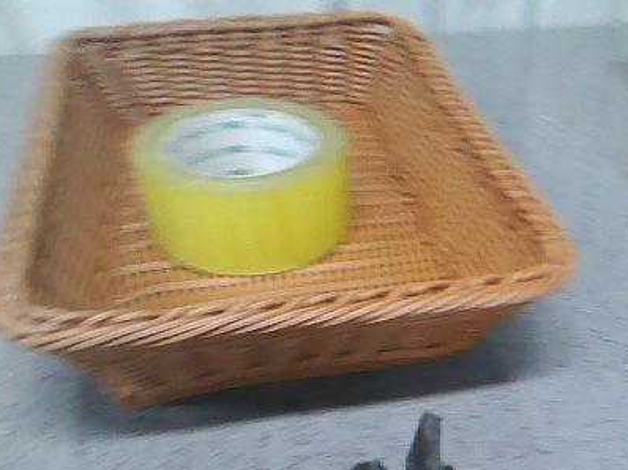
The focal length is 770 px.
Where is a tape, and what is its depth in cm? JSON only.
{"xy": [232, 153], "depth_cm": 45.6}
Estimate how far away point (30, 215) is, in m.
0.349
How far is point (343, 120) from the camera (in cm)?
56.2
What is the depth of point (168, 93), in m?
0.550
